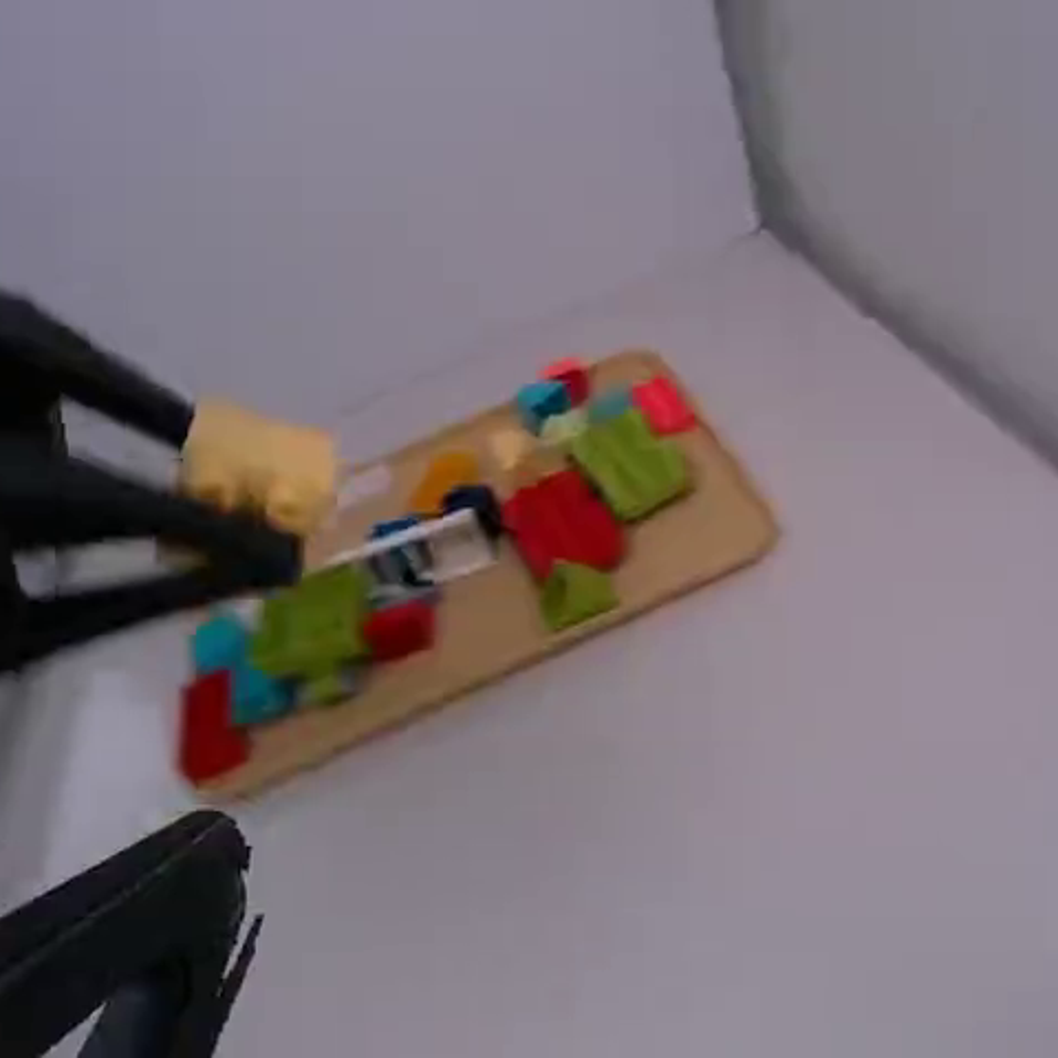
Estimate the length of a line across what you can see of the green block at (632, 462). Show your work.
Actual span ~ 5.5 cm
Edge pixels: (598, 488), (664, 439)
Span in pixels = sqrt((664 - 598)**2 + (488 - 439)**2) = 82 px
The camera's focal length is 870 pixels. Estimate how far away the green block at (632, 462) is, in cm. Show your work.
Distance = focal length * actual span / span in pixels = 870 * 5.5 / 82 = 58.4 cm
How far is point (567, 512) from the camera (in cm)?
54.4
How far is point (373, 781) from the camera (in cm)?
47.1
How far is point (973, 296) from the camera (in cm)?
54.8
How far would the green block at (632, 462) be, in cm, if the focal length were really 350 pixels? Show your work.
Distance = focal length * actual span / span in pixels = 350 * 5.5 / 82 = 23.5 cm
